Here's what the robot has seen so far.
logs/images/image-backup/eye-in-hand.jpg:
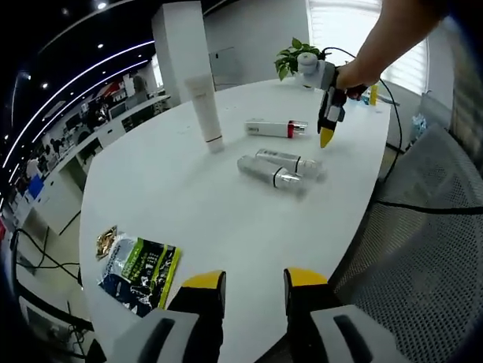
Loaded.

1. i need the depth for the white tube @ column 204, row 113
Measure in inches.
13.0 inches
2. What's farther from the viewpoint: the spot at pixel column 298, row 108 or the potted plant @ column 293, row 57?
The potted plant @ column 293, row 57
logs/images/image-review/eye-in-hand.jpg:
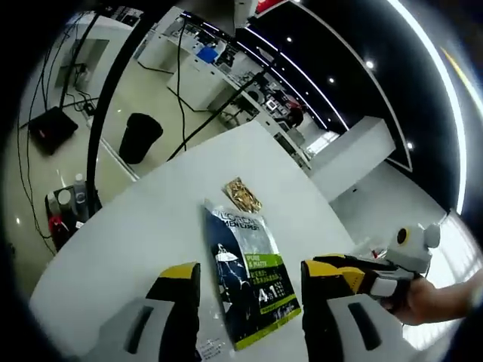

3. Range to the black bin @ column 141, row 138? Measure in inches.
31.2 inches
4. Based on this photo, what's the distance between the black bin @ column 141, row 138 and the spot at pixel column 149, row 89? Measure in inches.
59.4 inches
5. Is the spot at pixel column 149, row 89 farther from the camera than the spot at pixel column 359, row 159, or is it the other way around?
The spot at pixel column 359, row 159
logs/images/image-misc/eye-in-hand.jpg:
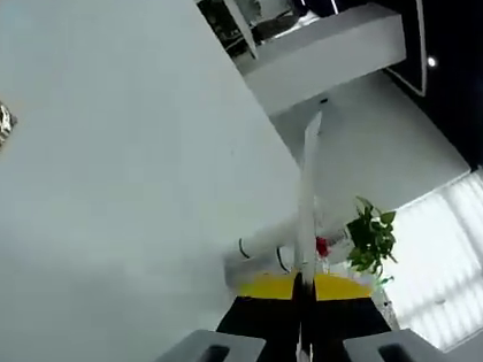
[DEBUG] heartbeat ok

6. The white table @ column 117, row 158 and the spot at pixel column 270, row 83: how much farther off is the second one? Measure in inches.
93.3 inches
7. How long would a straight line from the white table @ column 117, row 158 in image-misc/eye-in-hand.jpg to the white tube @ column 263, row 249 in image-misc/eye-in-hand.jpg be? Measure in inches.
7.6 inches
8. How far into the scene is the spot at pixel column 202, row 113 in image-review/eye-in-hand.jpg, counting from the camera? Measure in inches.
93.7 inches
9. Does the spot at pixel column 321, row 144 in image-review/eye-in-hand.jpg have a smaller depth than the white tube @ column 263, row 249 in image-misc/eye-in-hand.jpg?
No
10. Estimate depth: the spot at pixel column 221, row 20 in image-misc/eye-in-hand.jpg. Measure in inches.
99.2 inches
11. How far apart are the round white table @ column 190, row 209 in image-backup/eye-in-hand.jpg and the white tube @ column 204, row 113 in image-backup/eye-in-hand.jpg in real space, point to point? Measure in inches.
7.9 inches
